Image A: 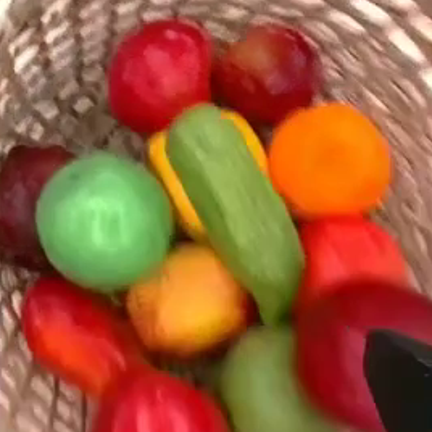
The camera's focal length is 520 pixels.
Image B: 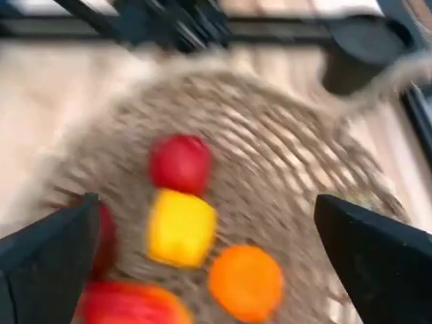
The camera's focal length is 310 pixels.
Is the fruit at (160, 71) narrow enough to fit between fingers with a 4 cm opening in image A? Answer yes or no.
No
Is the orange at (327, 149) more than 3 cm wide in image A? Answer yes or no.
Yes
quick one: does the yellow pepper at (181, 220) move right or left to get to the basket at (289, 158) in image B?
Right
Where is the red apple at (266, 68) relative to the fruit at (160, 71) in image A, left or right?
Right
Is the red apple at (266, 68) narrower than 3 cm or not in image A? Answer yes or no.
No
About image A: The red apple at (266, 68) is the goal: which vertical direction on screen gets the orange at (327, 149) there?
Up
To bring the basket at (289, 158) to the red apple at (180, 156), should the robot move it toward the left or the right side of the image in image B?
Left
